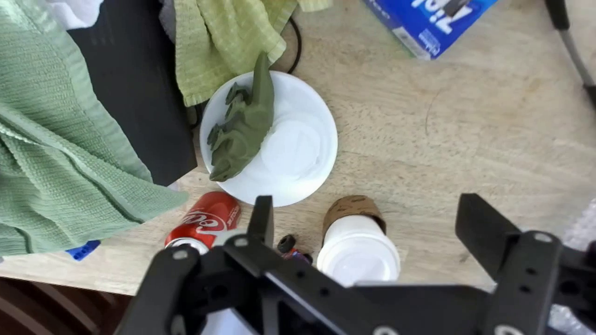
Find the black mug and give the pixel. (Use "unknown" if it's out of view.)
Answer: unknown
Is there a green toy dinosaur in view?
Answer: Yes.
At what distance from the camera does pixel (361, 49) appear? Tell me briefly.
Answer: Close to 402mm.
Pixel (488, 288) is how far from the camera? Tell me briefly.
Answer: About 516mm from the camera.
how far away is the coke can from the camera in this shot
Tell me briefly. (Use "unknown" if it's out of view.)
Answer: 401mm, roughly.
